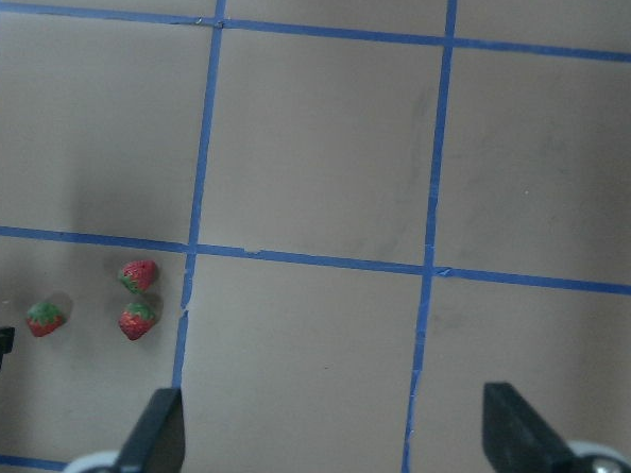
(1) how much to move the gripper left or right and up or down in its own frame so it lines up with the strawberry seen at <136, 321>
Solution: Aligning the claw with the strawberry seen at <136, 321> in the gripper's frame takes 17 cm to the left and 7 cm down.
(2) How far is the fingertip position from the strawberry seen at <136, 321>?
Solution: The distance separating the strawberry seen at <136, 321> from the fingertips is 36 cm.
